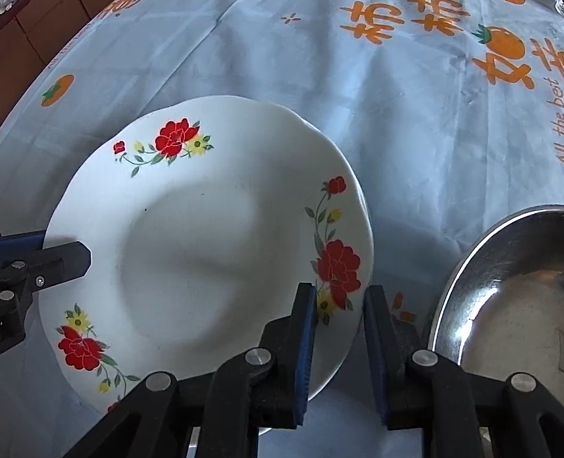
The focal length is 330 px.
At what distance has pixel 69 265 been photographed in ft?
0.484

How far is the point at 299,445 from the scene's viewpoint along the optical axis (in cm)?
13.7

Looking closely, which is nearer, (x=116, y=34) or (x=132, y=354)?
(x=132, y=354)

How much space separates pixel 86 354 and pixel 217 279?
0.085m

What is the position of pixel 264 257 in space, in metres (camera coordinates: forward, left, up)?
(0.162, 0.009, -0.014)

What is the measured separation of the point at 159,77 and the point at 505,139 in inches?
11.61

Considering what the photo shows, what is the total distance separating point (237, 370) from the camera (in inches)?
2.99

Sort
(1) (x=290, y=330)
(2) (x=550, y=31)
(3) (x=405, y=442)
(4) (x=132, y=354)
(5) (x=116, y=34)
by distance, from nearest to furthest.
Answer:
1. (1) (x=290, y=330)
2. (3) (x=405, y=442)
3. (4) (x=132, y=354)
4. (2) (x=550, y=31)
5. (5) (x=116, y=34)

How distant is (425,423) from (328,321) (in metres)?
0.065

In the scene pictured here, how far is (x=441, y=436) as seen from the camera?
48 mm

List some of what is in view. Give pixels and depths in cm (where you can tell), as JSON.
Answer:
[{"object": "wooden sideboard", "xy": [13, 45]}, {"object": "white plate", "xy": [205, 237], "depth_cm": 17.3}, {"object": "steel bowl", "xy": [547, 322], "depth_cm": 11.0}]

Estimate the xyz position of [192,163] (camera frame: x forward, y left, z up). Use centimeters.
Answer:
(18.4, 5.3, 3.7)

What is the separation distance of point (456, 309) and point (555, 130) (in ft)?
0.632

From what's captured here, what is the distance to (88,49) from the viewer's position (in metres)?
0.337

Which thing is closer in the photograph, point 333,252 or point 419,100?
point 333,252

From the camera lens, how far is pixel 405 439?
129 mm

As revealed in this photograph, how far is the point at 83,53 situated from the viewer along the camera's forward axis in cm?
33.4

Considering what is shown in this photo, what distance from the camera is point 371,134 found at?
0.658ft
